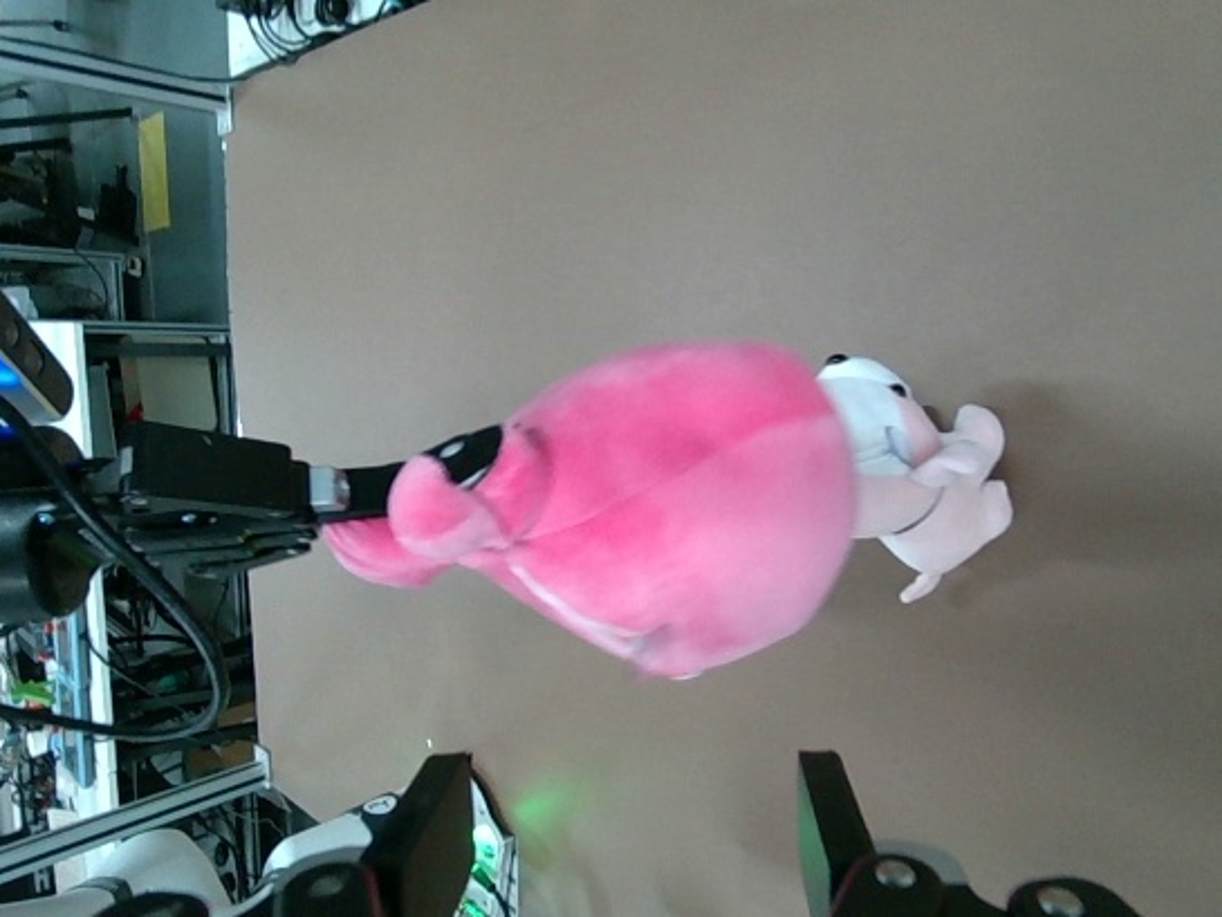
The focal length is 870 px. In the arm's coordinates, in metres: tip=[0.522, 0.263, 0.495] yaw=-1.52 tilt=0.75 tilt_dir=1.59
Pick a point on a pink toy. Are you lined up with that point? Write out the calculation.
Pink toy: pixel (662, 503)
Going straight down, the gripper lands at: (1215, 503)
Error right in the picture ≈ -0.045 m
Error up in the picture ≈ 0.044 m
Picture right, in the arm's axes = (cos(yaw), sin(yaw)) = (cos(-1.52), sin(-1.52)) = (0.051, -0.999)
Picture up, in the arm's axes = (-sin(yaw), cos(yaw)) = (0.999, 0.051)
Move = error right * picture right + error up * picture up = -0.045 * (0.051, -0.999) + 0.044 * (0.999, 0.051) = (0.042, 0.047) m
Goal = tip + move = (0.522, 0.263) + (0.042, 0.047) = (0.564, 0.310) m
Distance to move = sqrt(0.042^2 + 0.047^2) = 0.063 m
Lined up (within 0.02 m)? 0.063 >= 0.02, so no
